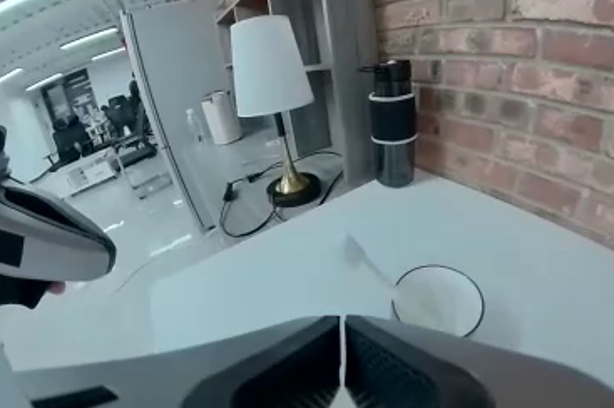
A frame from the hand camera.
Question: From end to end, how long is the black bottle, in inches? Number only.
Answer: 9.6

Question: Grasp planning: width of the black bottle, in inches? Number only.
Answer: 3.2

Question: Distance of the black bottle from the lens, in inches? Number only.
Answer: 17.8

